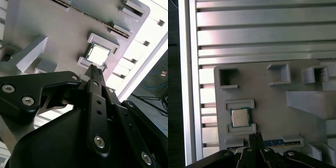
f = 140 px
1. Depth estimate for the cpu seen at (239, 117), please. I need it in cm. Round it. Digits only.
26
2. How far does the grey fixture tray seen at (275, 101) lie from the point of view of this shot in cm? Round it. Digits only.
28
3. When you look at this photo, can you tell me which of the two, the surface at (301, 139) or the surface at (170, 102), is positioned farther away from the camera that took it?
surface at (170, 102)
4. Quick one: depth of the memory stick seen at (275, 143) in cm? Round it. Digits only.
26
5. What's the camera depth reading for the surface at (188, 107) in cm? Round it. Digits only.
28
